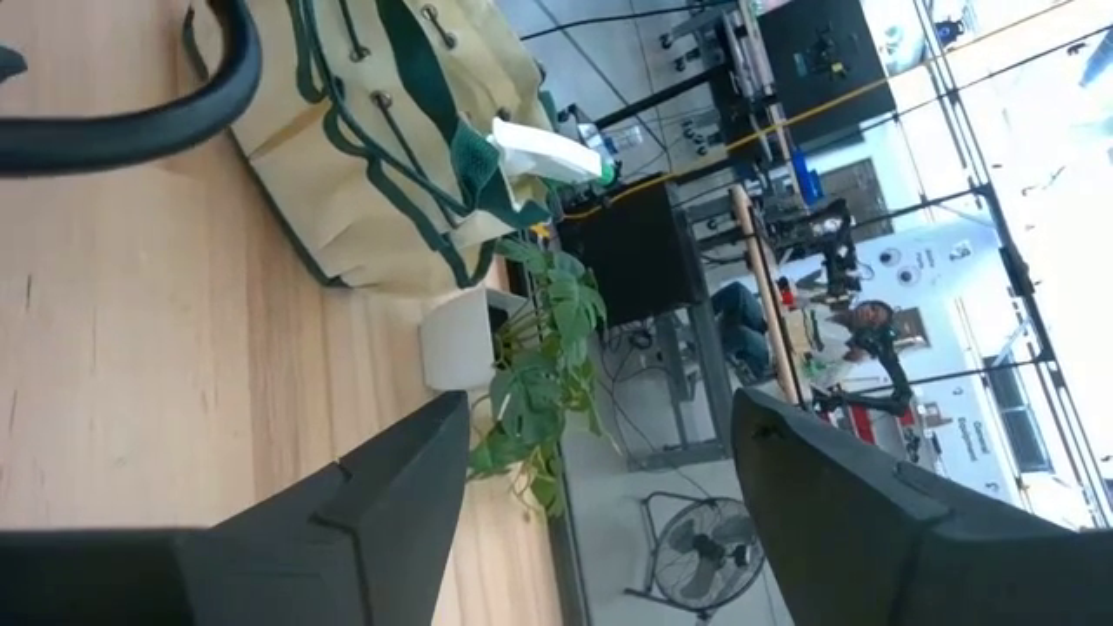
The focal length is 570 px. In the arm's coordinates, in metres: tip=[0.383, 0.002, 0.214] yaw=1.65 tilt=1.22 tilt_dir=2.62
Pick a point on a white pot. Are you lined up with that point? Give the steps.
White pot: at (458, 350)
Going straight down, the gripper lands at: (78, 520)
Error right in the image: about 0.162 m
Error up in the image: about 0.133 m
Image right, in the arm's axes = (cos(yaw), sin(yaw)) = (cos(1.65), sin(1.65)) = (-0.079, 0.997)
Image up, in the arm's axes = (-sin(yaw), cos(yaw)) = (-0.997, -0.079)
Move = error right * image right + error up * image up = 0.162 * (-0.079, 0.997) + 0.133 * (-0.997, -0.079) = (-0.145, 0.151) m
Target = tip + move = (0.383, 0.002) + (-0.145, 0.151) = (0.238, 0.153) m
Distance to move = sqrt((-0.145)^2 + 0.151^2) = 0.209 m
Lined up (within 0.02 m)? 0.209 >= 0.02, so no
